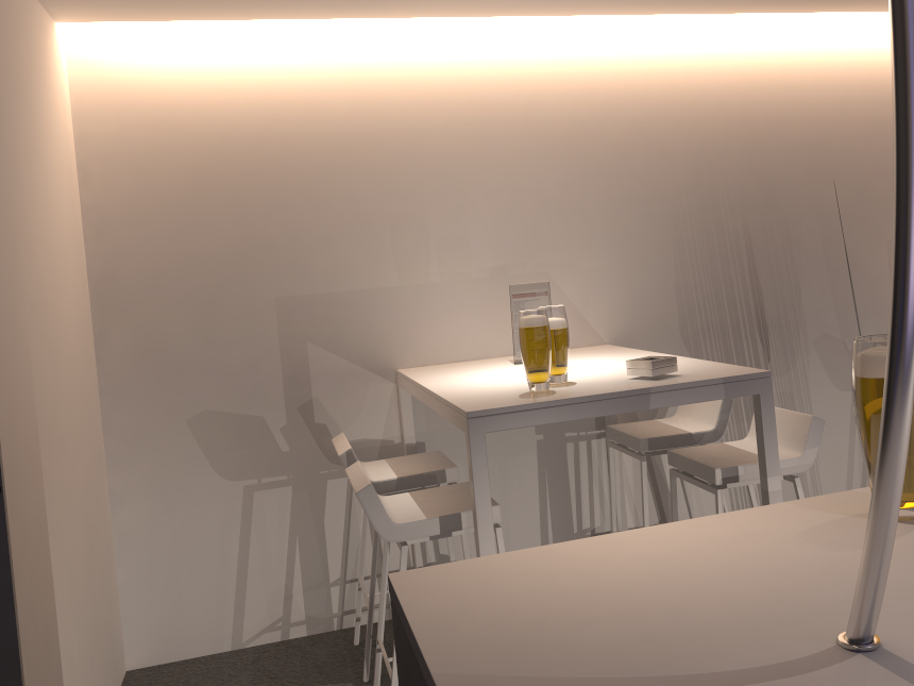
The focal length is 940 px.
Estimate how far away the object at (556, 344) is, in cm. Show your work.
Edges: (551, 304), (564, 382)
Physical span ≈ 26.9 cm
Apparent span = √((564 − 551)² + (382 − 304)²) = 79 px
Depth = focal length × physical span / apparent span = 940 × 26.9 / 79 = 320.1 cm
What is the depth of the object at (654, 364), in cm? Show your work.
Edges: (626, 368), (677, 364)
Physical span ≈ 16.9 cm
Apparent span = √((677 − 626)² + (368 − 364)²) = 51 px
Depth = focal length × physical span / apparent span = 940 × 16.9 / 51 = 311.5 cm
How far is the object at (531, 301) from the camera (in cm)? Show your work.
Edges: (516, 284), (520, 363)
Physical span ≈ 33.2 cm
Apparent span = √((520 − 516)² + (363 − 284)²) = 79 px
Depth = focal length × physical span / apparent span = 940 × 33.2 / 79 = 395.0 cm
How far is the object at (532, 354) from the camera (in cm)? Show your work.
Edges: (532, 309), (537, 391)
Physical span ≈ 26.3 cm
Apparent span = √((537 − 532)² + (391 − 309)²) = 82 px
Depth = focal length × physical span / apparent span = 940 × 26.3 / 82 = 301.5 cm
